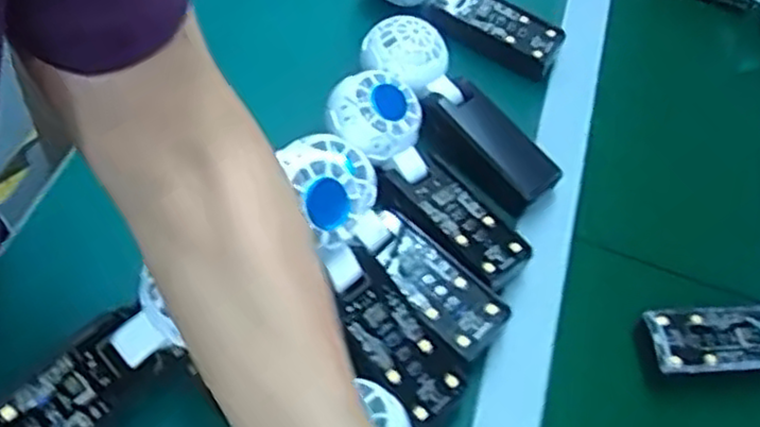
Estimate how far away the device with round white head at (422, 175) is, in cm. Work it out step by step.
Edges: (344, 79), (503, 288)
Real size: about 17.2 cm
Apparent size = sqrt((503 - 344)^2 + (288 - 79)^2) = 263 px
Focal length: about 740 px
Depth = focal length * real size / apparent size = 740 * 17.2 / 263 = 48.4 cm
